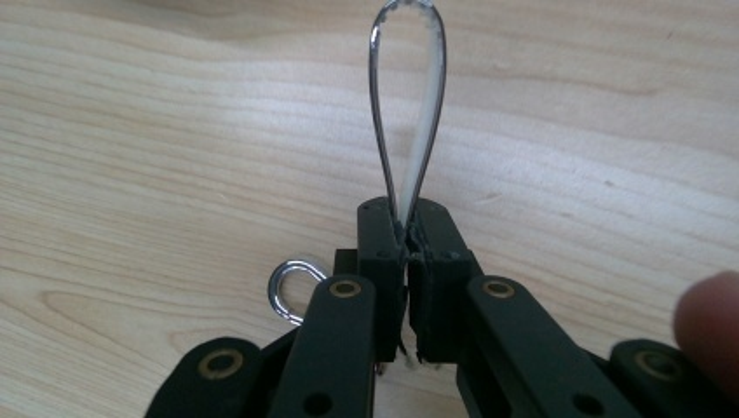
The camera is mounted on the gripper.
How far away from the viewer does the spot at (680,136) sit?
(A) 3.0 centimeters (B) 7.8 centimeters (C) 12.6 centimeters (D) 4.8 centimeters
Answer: C
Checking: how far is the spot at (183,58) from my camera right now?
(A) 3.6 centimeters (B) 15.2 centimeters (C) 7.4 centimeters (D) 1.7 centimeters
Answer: B
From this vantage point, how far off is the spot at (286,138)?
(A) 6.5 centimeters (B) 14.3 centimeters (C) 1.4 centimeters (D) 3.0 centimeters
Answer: B
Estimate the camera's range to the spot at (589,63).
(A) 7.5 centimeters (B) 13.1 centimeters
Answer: B
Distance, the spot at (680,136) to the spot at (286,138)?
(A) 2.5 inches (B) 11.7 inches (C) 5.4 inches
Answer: C
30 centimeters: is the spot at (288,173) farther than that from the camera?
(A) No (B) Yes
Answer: A
